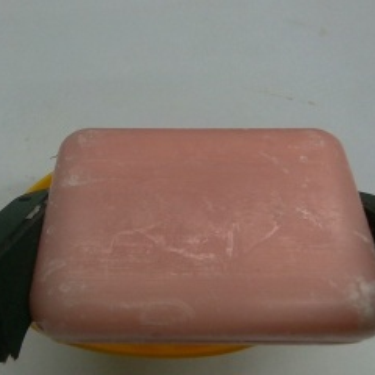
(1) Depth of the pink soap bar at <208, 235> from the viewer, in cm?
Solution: 7.1 cm
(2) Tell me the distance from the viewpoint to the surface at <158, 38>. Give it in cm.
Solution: 23.4 cm
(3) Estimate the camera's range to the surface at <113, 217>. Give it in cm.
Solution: 7.2 cm
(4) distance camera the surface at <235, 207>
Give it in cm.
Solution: 7.5 cm
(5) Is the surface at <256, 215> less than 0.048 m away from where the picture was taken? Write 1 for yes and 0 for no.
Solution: 0
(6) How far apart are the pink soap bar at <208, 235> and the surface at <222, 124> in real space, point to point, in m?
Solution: 0.144 m
